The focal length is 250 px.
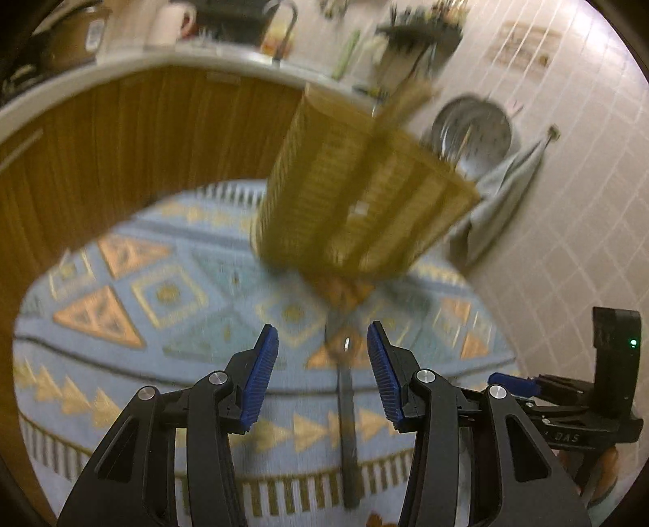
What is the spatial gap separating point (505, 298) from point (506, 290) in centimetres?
1.9

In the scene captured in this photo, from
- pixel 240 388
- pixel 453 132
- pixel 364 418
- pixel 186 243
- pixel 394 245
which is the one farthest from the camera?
pixel 453 132

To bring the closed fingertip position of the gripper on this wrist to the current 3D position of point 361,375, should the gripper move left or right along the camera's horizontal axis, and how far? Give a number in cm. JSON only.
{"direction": "right", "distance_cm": 3.1}

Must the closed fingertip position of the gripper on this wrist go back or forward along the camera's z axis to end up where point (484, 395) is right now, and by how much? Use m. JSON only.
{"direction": "back", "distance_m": 0.068}

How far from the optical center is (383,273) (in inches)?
11.15

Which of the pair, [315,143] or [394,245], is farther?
[394,245]

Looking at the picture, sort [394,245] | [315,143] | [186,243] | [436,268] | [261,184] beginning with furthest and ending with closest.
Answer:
[436,268] > [261,184] > [394,245] > [186,243] > [315,143]

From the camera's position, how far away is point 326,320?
8.59 inches

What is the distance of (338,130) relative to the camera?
14.1 centimetres

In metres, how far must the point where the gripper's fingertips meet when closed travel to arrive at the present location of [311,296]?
0.10

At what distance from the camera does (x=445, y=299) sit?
1.089ft

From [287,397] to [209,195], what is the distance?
8.64 inches

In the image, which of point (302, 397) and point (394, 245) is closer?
point (302, 397)

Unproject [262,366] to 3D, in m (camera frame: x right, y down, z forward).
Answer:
(-0.024, 0.038, 0.089)

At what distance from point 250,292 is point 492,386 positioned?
182 mm

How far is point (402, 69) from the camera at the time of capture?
34.65 inches

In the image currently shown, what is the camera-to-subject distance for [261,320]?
19.0 centimetres

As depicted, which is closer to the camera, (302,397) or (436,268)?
(302,397)

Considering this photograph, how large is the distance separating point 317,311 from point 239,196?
0.528ft

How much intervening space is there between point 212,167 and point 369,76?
100.0 cm

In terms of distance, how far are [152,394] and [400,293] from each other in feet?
0.90

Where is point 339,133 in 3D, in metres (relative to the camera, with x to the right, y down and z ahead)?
(0.009, -0.087, 0.142)

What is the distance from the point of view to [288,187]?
0.17m

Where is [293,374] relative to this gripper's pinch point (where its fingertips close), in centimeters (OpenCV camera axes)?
(-2.4, 4.3, 4.2)

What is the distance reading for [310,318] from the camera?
21.3cm

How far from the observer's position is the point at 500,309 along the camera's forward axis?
0.49 meters

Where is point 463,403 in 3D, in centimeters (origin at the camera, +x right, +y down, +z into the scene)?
(4.5, 4.4, 6.4)
